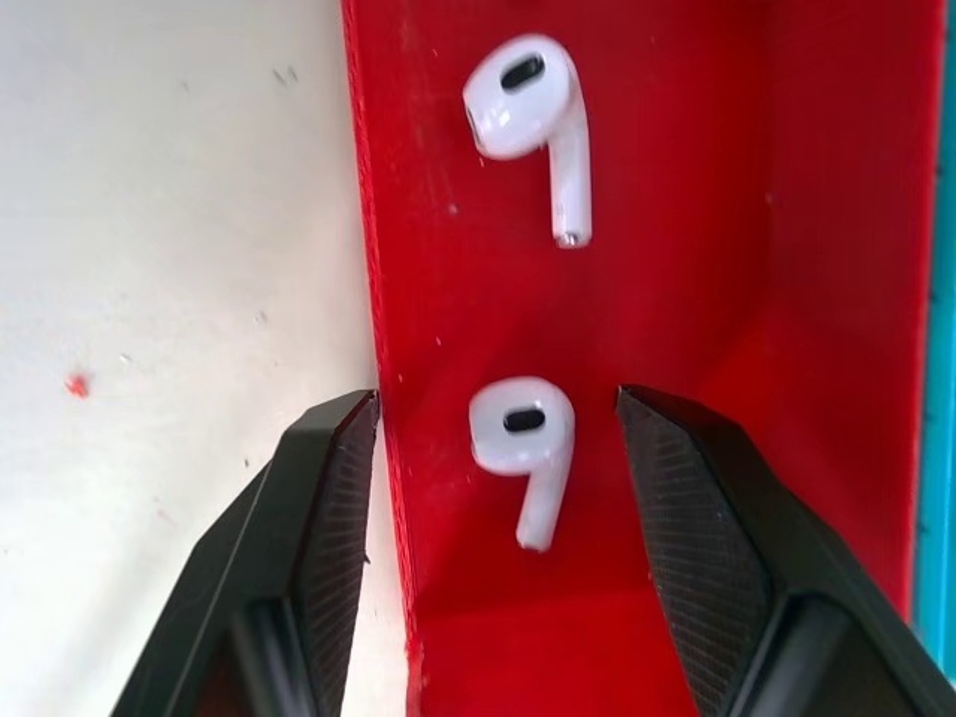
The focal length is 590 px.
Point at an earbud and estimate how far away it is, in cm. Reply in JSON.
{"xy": [523, 441], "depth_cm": 10.4}
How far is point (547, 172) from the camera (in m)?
0.109
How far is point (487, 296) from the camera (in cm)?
11.2
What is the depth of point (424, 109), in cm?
10.8
